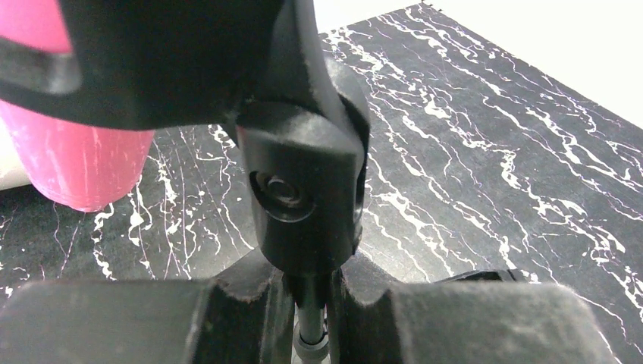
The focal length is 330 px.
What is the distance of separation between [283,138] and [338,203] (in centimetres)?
1.8

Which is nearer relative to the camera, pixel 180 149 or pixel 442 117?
pixel 180 149

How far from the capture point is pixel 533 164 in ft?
1.436

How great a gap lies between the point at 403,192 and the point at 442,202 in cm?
4.7

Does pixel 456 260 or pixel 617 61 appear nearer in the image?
pixel 456 260

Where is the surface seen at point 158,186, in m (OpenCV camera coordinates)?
(-0.198, 0.002, 0.413)

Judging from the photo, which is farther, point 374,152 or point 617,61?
point 617,61

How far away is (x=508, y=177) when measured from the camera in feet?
1.392

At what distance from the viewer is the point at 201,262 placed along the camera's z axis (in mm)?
352

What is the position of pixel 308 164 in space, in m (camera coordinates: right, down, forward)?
(-0.001, -0.004, 0.057)

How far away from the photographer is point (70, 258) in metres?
0.353

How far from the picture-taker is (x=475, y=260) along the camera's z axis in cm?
35.4

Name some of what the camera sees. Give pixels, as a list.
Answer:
- pink microphone (76, 163)

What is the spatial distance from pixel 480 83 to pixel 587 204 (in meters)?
0.251

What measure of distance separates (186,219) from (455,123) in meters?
0.396

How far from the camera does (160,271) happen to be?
346mm

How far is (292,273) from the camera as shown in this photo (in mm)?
81

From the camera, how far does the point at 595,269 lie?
34.7 centimetres
